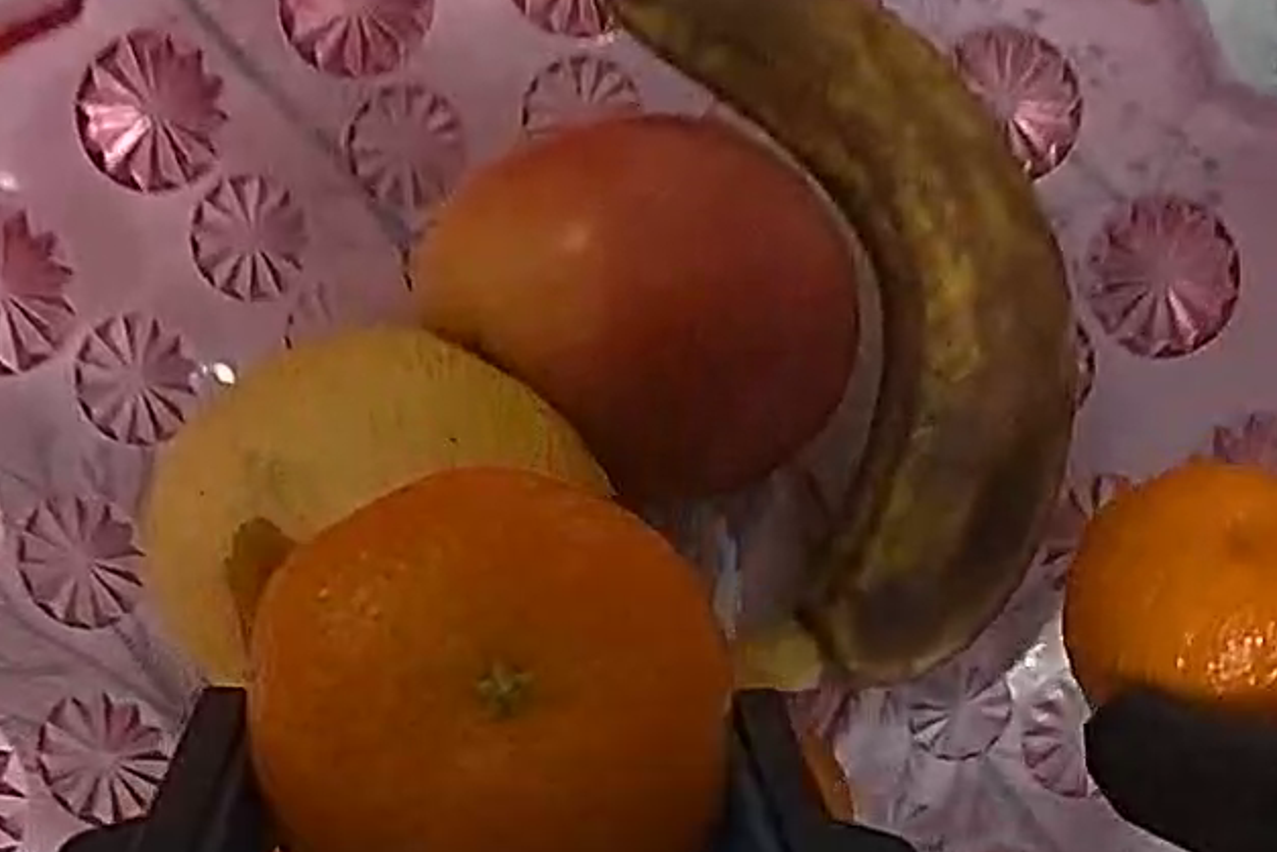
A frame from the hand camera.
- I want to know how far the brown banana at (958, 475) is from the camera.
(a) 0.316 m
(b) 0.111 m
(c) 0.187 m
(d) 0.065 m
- c
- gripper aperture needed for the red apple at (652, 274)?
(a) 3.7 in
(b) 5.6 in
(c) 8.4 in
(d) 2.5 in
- d
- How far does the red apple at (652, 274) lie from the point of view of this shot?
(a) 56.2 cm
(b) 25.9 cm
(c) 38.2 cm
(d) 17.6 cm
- d
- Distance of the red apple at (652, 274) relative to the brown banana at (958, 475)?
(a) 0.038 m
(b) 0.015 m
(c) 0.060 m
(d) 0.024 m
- c
